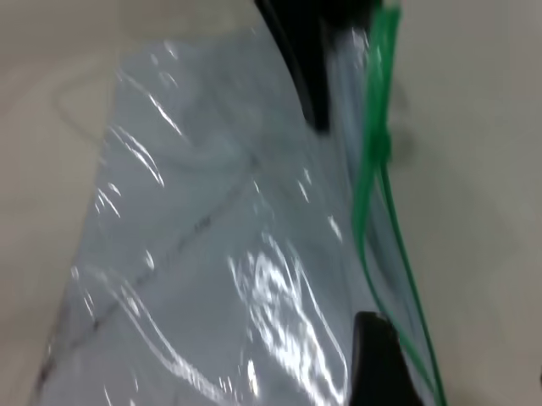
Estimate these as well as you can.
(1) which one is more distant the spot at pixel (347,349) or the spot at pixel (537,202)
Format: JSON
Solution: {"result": "spot at pixel (537,202)"}
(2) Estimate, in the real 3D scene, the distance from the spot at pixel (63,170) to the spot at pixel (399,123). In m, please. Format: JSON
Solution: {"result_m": 0.229}
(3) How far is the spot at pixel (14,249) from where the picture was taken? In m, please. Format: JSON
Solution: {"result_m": 0.328}
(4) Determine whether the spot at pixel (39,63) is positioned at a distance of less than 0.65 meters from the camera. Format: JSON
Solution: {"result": true}
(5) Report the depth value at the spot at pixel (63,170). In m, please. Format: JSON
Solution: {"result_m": 0.345}
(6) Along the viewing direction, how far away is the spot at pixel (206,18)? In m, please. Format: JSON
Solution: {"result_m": 0.394}
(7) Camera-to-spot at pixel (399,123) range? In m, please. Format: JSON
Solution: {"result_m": 0.357}
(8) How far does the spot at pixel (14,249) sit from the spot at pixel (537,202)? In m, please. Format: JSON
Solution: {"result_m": 0.336}
